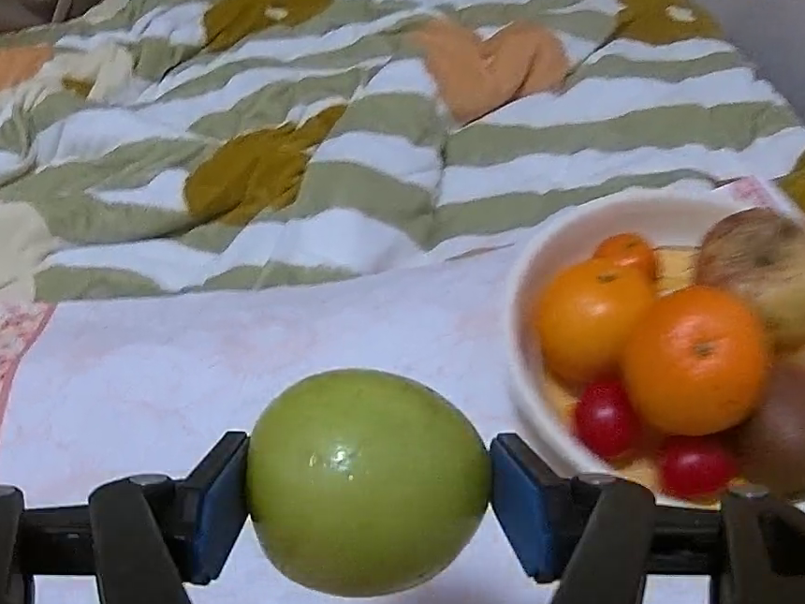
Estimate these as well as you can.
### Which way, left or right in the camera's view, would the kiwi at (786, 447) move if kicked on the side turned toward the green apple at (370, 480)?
right

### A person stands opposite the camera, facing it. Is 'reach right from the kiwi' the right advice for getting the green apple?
yes

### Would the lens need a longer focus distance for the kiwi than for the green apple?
yes

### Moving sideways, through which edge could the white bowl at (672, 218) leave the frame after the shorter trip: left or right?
right

